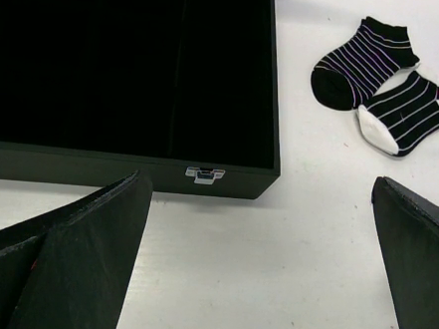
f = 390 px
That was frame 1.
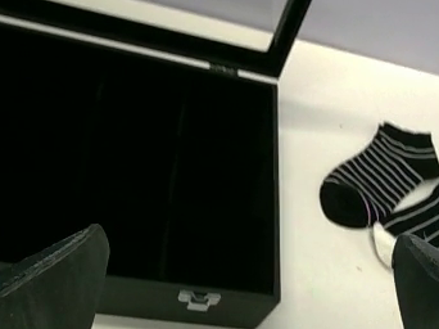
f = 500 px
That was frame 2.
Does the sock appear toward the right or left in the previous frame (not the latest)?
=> right
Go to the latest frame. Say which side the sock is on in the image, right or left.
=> right
